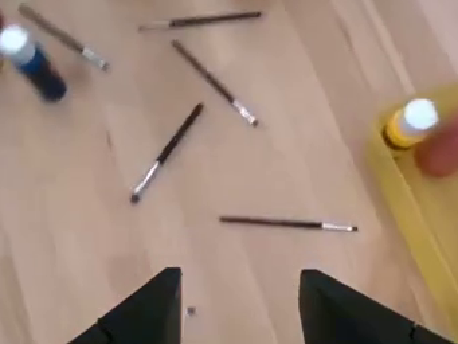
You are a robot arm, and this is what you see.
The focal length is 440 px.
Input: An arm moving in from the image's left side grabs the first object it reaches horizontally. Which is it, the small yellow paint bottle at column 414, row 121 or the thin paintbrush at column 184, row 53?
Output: The thin paintbrush
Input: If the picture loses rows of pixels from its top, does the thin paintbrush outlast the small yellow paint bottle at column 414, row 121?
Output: No
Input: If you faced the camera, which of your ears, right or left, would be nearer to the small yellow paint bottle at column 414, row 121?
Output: Left
